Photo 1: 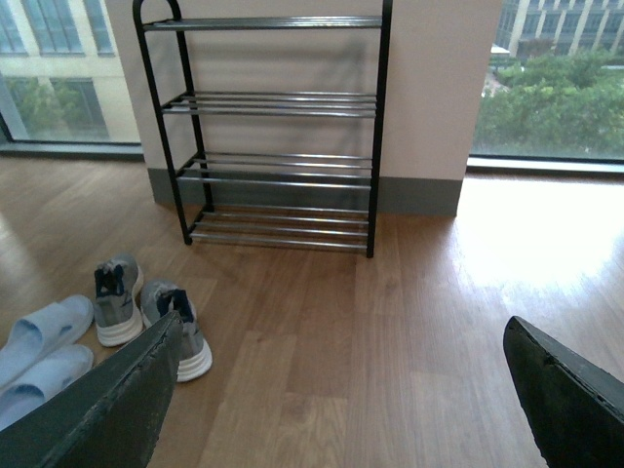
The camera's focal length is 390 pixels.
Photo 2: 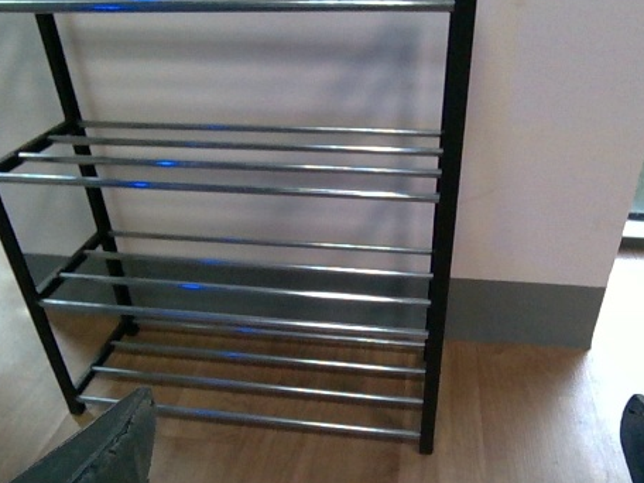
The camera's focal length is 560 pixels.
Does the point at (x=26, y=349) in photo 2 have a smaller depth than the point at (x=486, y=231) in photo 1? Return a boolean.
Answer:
true
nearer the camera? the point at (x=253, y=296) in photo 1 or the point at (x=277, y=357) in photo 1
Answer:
the point at (x=277, y=357) in photo 1
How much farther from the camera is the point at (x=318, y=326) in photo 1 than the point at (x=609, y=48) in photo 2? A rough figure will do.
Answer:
178 mm
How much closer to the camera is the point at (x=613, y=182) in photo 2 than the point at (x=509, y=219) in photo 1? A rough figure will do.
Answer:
442 mm
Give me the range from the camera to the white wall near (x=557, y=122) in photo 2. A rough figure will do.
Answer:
657 mm
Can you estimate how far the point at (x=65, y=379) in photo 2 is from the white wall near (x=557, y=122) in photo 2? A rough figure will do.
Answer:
708 mm
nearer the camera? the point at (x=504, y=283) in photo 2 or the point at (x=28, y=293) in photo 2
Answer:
the point at (x=28, y=293) in photo 2
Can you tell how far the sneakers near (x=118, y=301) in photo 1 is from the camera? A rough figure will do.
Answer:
748 mm
